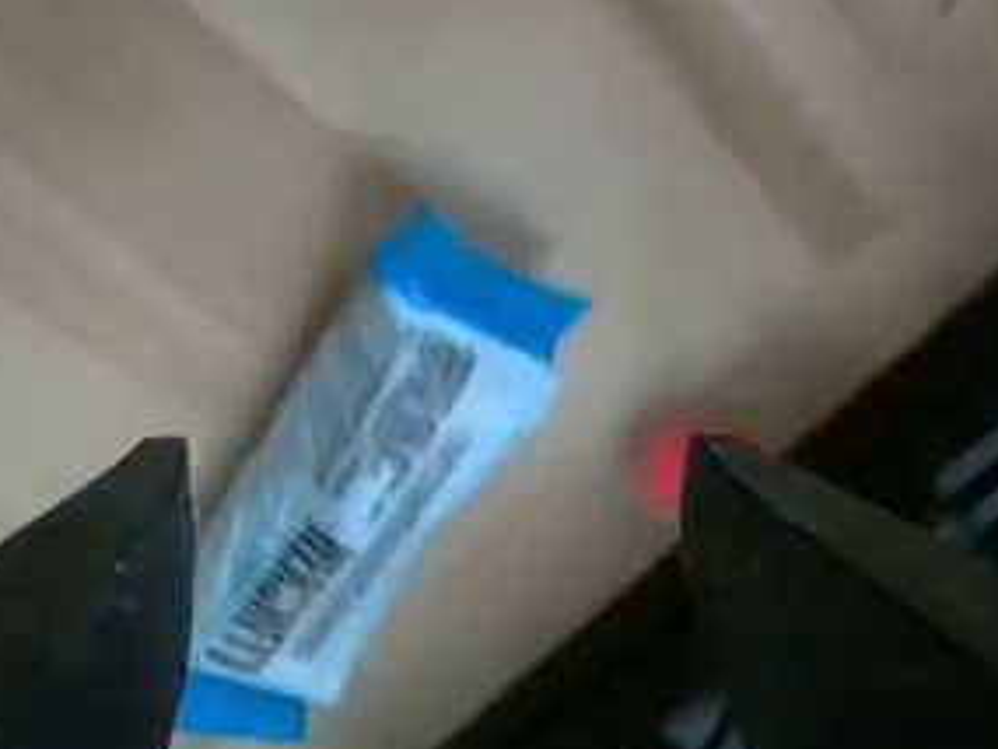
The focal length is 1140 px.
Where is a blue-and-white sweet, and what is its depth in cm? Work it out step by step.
Pixel: (351, 484)
Endpoints: (256, 438), (426, 543)
Apparent span = sqrt((426 - 256)^2 + (543 - 438)^2) = 200 px
Actual span: about 3.0 cm
Distance from the camera = focal length * actual span / apparent span = 1140 * 3.0 / 200 = 17.1 cm
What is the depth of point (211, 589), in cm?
16.8
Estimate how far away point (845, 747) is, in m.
0.08
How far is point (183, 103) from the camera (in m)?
0.14
